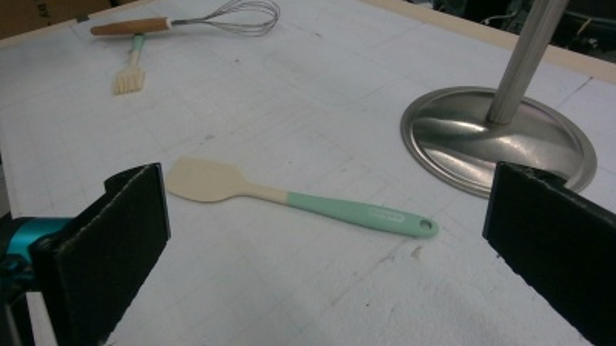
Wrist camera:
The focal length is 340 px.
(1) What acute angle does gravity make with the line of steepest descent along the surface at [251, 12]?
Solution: Roughly 90°.
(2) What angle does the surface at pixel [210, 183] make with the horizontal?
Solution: Roughly 1°.
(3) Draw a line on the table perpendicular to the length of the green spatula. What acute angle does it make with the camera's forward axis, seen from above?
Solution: Roughly 13°.
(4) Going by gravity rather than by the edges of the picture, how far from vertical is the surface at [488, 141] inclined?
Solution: Roughly 81°.
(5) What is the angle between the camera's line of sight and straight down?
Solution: Roughly 43°.
